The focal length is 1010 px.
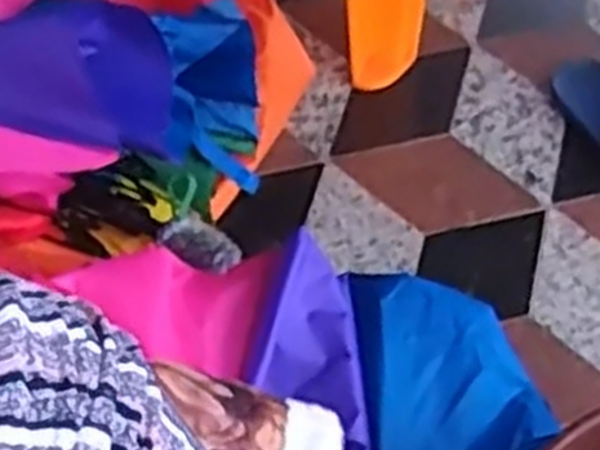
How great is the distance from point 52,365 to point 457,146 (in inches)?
34.15

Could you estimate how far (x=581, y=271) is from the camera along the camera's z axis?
99.7cm

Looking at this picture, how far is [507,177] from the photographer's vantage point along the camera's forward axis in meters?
1.070

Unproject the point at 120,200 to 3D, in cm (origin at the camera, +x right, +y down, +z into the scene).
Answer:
(-16.1, -2.1, 93.9)

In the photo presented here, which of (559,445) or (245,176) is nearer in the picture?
(559,445)

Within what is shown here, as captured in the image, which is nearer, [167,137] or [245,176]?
[167,137]

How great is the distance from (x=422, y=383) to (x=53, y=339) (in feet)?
1.980

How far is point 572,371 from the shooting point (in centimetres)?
93.3

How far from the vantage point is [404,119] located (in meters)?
1.118

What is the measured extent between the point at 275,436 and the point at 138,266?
17.09 inches

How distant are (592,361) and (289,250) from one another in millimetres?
322

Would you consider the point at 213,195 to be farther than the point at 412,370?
Yes

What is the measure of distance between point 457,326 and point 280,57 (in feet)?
1.303

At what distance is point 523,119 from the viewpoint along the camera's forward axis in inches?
43.87

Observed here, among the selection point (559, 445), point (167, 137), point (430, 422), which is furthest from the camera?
point (167, 137)

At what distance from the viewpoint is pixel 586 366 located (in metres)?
0.938

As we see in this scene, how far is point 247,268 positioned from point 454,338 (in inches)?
7.43

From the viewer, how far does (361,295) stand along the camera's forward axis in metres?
0.878

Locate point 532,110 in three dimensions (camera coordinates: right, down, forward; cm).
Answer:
(25.9, -12.9, 111.9)

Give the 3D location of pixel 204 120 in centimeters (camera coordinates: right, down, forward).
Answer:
(-9.6, -10.5, 105.5)

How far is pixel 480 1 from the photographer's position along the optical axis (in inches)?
48.10

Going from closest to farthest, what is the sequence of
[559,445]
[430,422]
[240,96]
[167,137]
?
[559,445], [430,422], [167,137], [240,96]

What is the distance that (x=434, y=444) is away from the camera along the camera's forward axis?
82.2cm
